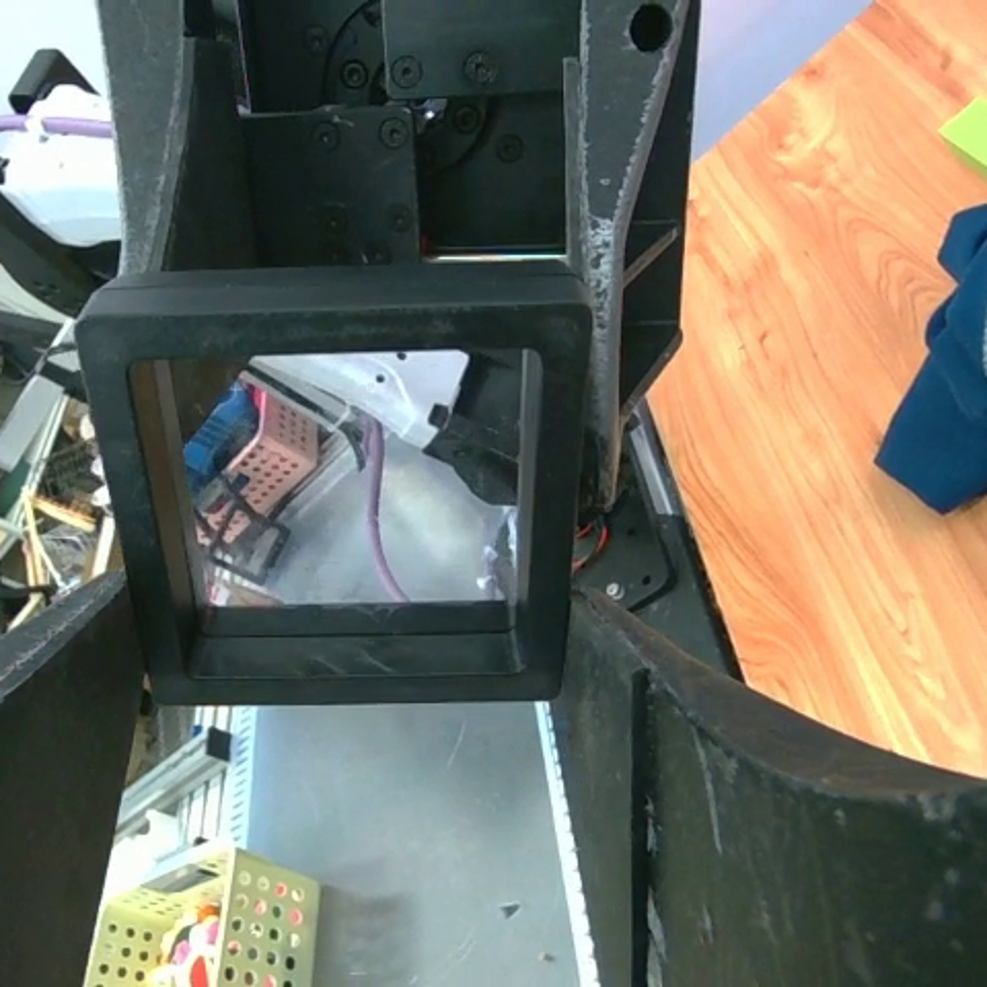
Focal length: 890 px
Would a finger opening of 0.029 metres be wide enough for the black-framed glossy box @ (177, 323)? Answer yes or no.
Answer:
No.
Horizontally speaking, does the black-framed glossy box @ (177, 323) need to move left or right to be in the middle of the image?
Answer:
Right.
